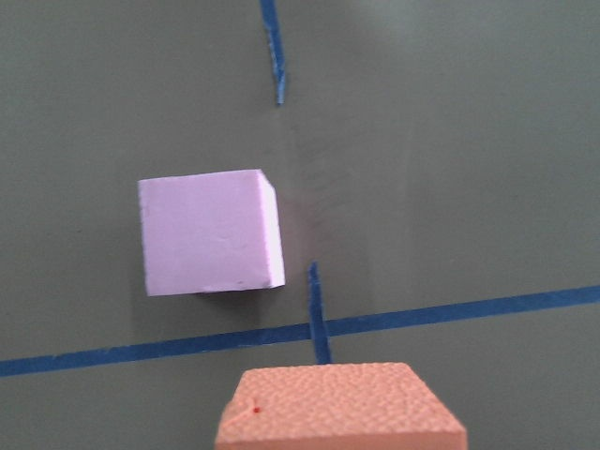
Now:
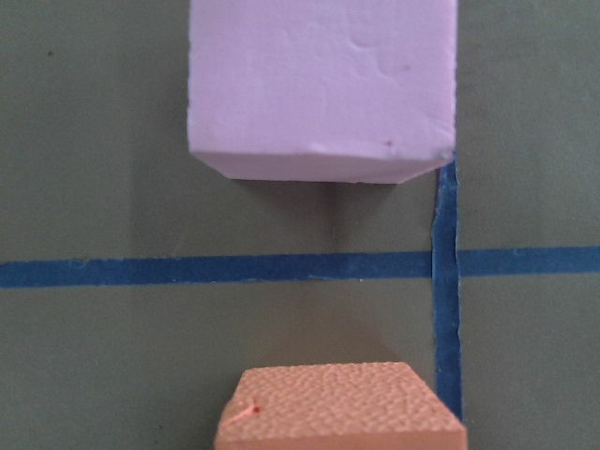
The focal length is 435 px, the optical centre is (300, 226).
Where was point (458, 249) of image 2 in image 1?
[325, 320]
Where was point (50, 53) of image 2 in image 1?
[83, 232]
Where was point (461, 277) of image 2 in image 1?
[329, 337]
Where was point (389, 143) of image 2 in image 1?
[241, 282]
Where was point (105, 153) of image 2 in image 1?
[116, 285]
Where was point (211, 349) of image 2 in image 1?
[184, 395]
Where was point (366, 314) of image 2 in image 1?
[273, 365]
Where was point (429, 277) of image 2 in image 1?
[310, 338]
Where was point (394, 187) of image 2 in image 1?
[282, 286]
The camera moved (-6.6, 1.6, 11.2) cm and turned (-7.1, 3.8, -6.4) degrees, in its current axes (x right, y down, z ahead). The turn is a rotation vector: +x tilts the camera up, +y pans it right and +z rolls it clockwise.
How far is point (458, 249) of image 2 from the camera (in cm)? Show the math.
Match in image 1: (325, 320)
Lens distortion: small
Without the rotation = (325, 320) rotated by (7.1, -3.8, 6.4) degrees = (288, 265)
Shift in x = 288 - 458 = -170 px
Pixels from centre = 288 - 300 = -12 px
Depth = (focal length · move right - pixels from centre · move ahead) / shift = (435 · (-6.6) - (-12) · 11.2) / (-170) = (-2871 - (-134.4)) / (-170) = -2736.6 / (-170) = 16.1 cm
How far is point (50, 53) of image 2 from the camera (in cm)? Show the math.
Match in image 1: (83, 232)
Lens distortion: small
Without the rotation = (83, 232) rotated by (7.1, -3.8, 6.4) degrees = (47, 150)
Shift in y = 150 - 53 = 97 px
Pixels from centre = 150 - 226 = -76 px
Depth = (focal length · move down - pixels from centre · move ahead) / shift = (435 · 1.6 - (-76) · 11.2) / 97 = (696 - (-851.2)) / 97 = 1547.2 / 97 = 16.0 cm
